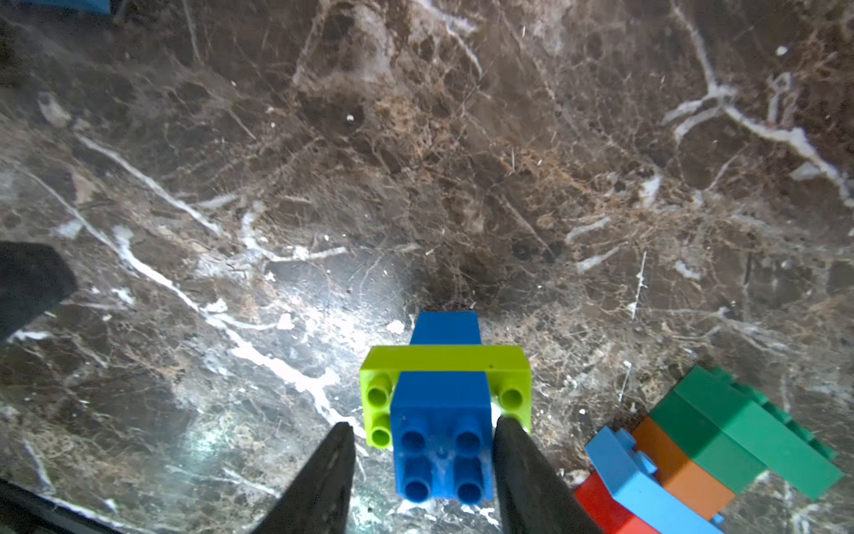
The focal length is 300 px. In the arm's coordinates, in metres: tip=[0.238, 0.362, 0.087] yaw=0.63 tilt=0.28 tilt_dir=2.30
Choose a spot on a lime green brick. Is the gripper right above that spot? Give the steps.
Lime green brick: pixel (499, 360)
Going straight down, the gripper lands at: (427, 436)
Error right in the picture ≈ 0.026 m
Error up in the picture ≈ 0.015 m
Picture right, in the arm's axes = (cos(yaw), sin(yaw)) = (cos(0.63), sin(0.63)) = (0.808, 0.589)
Picture up, in the arm's axes = (-sin(yaw), cos(yaw)) = (-0.589, 0.808)
Move = error right * picture right + error up * picture up = 0.026 * (0.808, 0.589) + 0.015 * (-0.589, 0.808) = (0.012, 0.027) m
Target = tip + move = (0.238, 0.362) + (0.012, 0.027) = (0.250, 0.389) m
Distance to move = sqrt(0.012^2 + 0.027^2) = 0.030 m
Lined up (within 0.02 m)? 0.030 >= 0.02, so no
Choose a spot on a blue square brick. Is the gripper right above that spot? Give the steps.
Blue square brick: pixel (440, 403)
Going straight down, the gripper lands at: (427, 436)
Error right in the picture ≈ 0.003 m
Error up in the picture ≈ 0.011 m
Picture right, in the arm's axes = (cos(yaw), sin(yaw)) = (cos(0.63), sin(0.63)) = (0.808, 0.589)
Picture up, in the arm's axes = (-sin(yaw), cos(yaw)) = (-0.589, 0.808)
Move = error right * picture right + error up * picture up = 0.003 * (0.808, 0.589) + 0.011 * (-0.589, 0.808) = (-0.004, 0.011) m
Target = tip + move = (0.238, 0.362) + (-0.004, 0.011) = (0.234, 0.373) m
Distance to move = sqrt((-0.004)^2 + 0.011^2) = 0.012 m
Lined up (within 0.02 m)? 0.012 < 0.02, so yes
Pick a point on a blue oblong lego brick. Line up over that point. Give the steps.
Blue oblong lego brick: pixel (636, 490)
Going straight down, the gripper lands at: (427, 436)
Error right in the picture ≈ 0.104 m
Error up in the picture ≈ -0.063 m
Picture right, in the arm's axes = (cos(yaw), sin(yaw)) = (cos(0.63), sin(0.63)) = (0.808, 0.589)
Picture up, in the arm's axes = (-sin(yaw), cos(yaw)) = (-0.589, 0.808)
Move = error right * picture right + error up * picture up = 0.104 * (0.808, 0.589) + (-0.063) * (-0.589, 0.808) = (0.121, 0.010) m
Target = tip + move = (0.238, 0.362) + (0.121, 0.010) = (0.359, 0.372) m
Distance to move = sqrt(0.121^2 + 0.010^2) = 0.121 m
Lined up before moving (within 0.02 m)? 0.121 >= 0.02, so no
